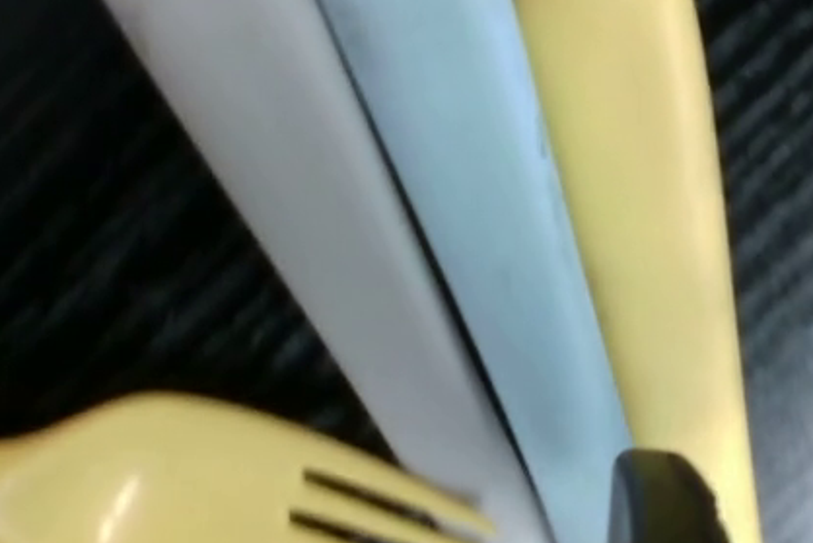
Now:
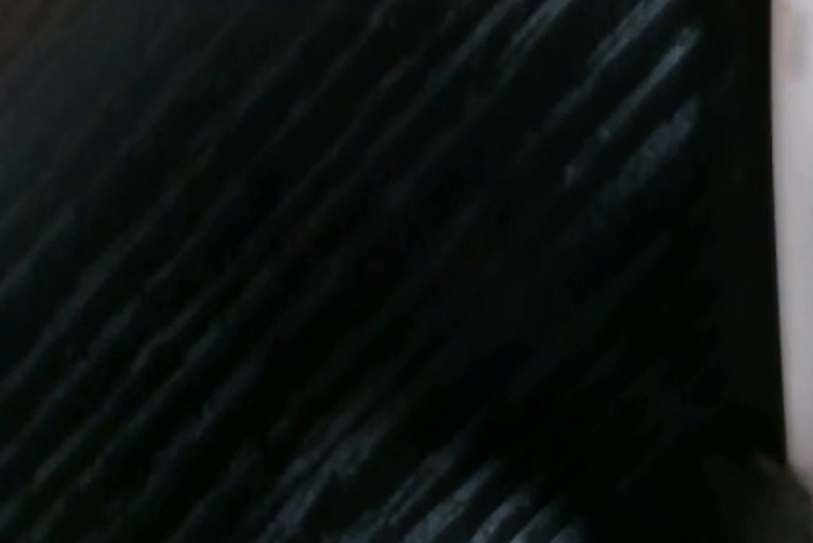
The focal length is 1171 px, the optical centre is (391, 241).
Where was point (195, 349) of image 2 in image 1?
[22, 119]
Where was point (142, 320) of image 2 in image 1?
out of view
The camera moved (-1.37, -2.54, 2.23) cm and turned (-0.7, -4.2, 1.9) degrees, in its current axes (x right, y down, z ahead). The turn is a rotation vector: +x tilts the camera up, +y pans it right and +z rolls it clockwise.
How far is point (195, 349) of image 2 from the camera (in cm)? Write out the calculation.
Match in image 1: (22, 119)
Lens distortion: small
With the camera's turn undone = (22, 119) rotated by (0.7, 4.2, -1.9) degrees = (110, 118)
Shift in y = 118 − 349 = -231 px
Pixels from centre = 118 − 241 = -123 px
Depth = (focal length × move down − pixels from centre × move ahead) ÷ shift = (1171 × (-2.54) − (-123) × 2.23) ÷ (-231) = (-2974.34 − (-274.29)) ÷ (-231) = -2700.05 ÷ (-231) = 11.7 cm
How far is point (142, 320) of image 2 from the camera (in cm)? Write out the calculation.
Match in image 1: out of view, so can't triangulate
Depth ≈ 11.7 cm
